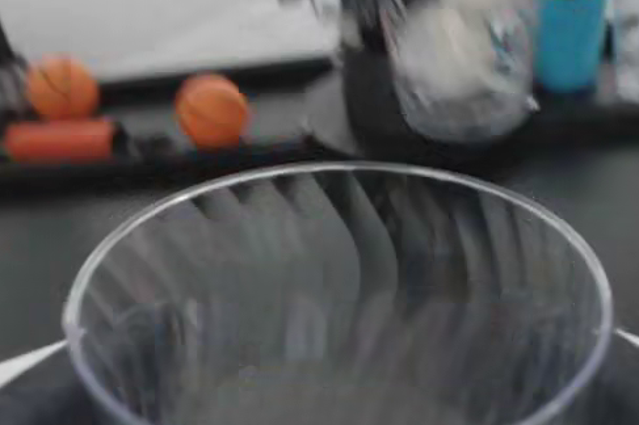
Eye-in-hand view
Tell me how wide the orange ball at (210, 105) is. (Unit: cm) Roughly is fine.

6 centimeters wide.

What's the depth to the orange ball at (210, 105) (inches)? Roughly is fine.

Approximately 29 inches.

